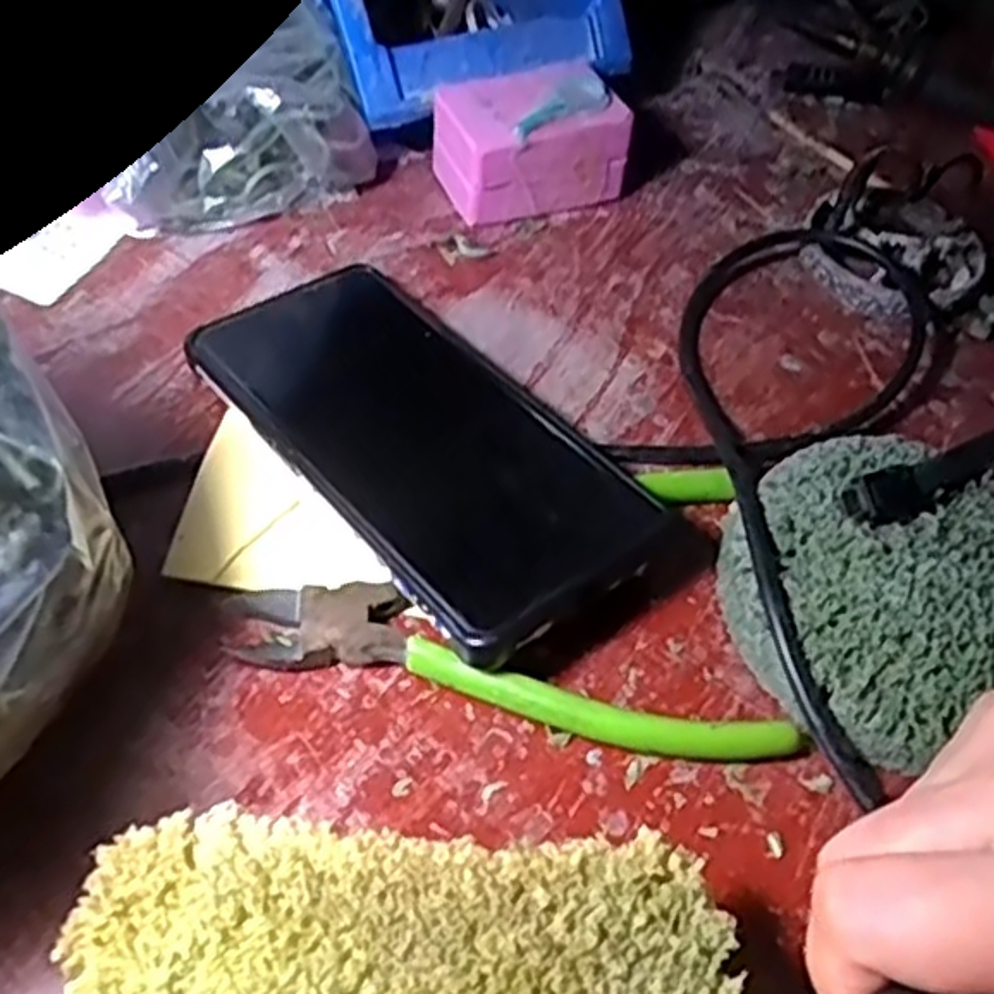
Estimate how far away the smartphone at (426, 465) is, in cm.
32.9
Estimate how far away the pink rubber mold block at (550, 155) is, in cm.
42.2
